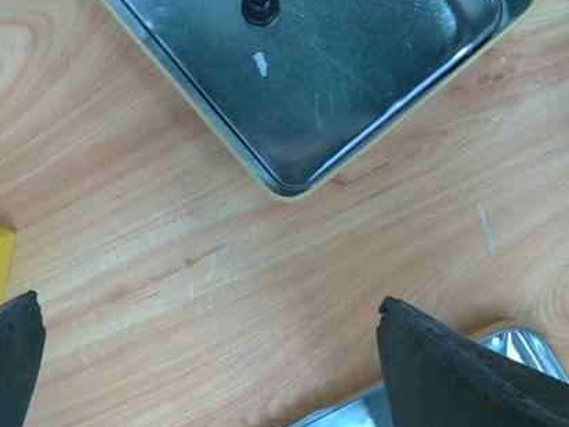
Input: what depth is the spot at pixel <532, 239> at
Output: 10.4in
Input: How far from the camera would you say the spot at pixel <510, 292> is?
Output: 10.5in
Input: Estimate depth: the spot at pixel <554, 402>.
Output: 3.5in
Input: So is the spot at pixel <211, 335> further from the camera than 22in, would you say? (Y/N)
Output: N
